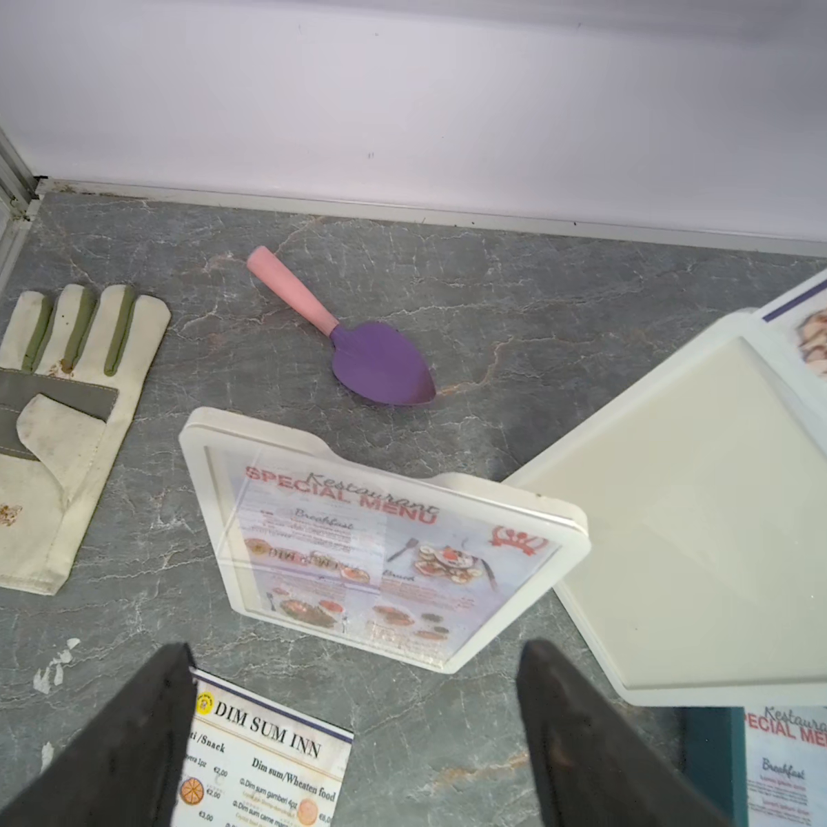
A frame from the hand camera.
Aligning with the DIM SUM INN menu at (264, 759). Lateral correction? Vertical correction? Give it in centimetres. 5.6 left; 26.0 down
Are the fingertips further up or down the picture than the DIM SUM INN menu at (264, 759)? Up.
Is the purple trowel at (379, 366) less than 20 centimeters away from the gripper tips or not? Nope.
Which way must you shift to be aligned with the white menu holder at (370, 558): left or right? right
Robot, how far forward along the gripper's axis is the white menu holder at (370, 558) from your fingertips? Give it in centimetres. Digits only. 11.2
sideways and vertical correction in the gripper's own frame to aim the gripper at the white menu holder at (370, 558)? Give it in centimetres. 1.2 right; 7.9 down
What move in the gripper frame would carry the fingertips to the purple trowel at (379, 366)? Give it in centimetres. 3.1 right; 7.4 down; 33.6 forward
